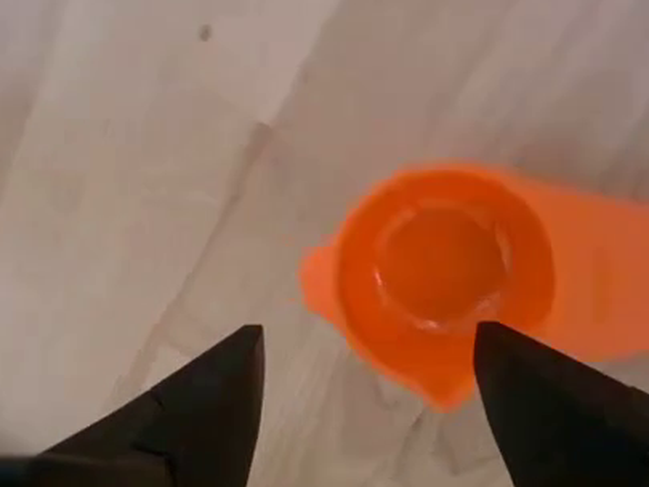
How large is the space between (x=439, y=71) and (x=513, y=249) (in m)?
0.06

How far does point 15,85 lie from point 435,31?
0.525 ft

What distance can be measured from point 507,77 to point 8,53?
0.600 ft

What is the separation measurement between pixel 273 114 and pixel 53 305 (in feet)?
0.41

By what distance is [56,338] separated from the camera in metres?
0.21

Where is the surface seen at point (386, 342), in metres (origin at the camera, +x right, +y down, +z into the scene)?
(0.018, 0.028, 0.146)

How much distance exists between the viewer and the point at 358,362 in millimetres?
175

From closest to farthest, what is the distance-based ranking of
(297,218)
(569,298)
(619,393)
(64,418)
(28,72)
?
(619,393), (569,298), (297,218), (28,72), (64,418)

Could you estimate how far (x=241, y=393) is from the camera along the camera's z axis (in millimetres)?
83

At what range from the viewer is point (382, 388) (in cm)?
17.3

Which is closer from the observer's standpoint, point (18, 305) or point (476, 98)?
point (476, 98)

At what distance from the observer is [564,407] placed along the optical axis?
72mm

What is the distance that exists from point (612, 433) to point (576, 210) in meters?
0.07

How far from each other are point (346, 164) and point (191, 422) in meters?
0.12

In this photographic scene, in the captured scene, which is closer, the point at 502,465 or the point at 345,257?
the point at 345,257

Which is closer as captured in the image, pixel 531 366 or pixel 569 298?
pixel 531 366

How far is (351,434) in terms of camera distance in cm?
17.9

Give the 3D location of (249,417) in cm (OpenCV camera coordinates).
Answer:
(-1.3, 3.0, 8.9)

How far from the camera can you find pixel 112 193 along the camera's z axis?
19.5 centimetres

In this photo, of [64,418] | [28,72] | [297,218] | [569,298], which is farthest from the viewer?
[64,418]

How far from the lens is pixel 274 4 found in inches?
6.51

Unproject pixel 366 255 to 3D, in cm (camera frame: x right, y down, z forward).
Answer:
(1.2, 0.3, 14.7)

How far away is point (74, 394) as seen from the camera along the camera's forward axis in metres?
0.22
